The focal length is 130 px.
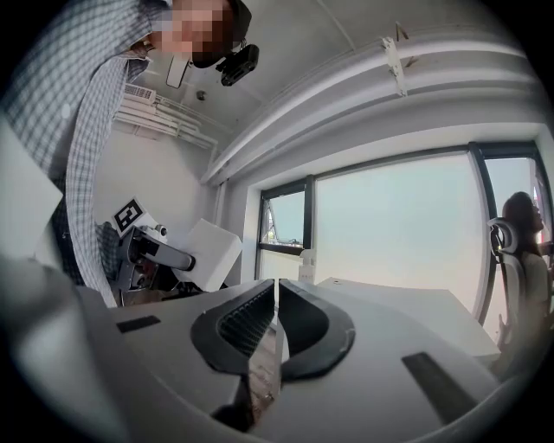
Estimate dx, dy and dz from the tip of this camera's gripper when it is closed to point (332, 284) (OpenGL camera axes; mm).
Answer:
(352, -354, -624)

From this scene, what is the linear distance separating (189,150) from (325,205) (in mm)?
2561

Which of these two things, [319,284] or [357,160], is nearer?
[319,284]

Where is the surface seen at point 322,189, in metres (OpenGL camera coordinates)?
(0.494, 0.318, -1.374)

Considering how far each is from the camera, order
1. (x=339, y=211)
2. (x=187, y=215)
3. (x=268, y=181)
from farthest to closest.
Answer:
(x=187, y=215) > (x=268, y=181) > (x=339, y=211)

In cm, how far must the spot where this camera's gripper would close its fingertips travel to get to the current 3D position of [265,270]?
182.9

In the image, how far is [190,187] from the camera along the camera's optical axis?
6.855 feet

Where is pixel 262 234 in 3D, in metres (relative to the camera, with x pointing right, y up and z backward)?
(-0.217, -0.238, -1.918)

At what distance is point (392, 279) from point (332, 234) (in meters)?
0.660

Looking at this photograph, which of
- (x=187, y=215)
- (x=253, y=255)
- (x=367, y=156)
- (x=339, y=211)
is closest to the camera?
(x=367, y=156)

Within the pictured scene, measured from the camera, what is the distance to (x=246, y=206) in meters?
1.801

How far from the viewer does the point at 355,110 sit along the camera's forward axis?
0.713 metres

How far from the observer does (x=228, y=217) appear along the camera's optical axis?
7.070 feet

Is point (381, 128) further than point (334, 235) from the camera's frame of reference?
No

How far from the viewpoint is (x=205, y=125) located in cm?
199.1

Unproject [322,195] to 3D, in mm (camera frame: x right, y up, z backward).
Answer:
(488, 249, -1365)

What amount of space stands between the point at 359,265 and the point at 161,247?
50.64 inches

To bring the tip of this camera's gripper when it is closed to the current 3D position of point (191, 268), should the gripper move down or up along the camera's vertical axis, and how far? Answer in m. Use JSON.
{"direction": "down", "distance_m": 0.022}

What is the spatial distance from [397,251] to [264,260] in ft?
5.148

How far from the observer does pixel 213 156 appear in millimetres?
2100

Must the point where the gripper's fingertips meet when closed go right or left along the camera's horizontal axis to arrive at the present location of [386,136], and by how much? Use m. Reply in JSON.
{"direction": "right", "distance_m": 0.763}

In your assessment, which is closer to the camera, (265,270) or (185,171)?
(265,270)

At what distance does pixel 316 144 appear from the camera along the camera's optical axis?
1.093m

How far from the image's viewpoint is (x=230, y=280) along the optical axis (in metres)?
1.832

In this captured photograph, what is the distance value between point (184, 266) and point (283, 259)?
1500mm

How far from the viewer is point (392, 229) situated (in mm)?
852

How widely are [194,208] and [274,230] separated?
1523 mm
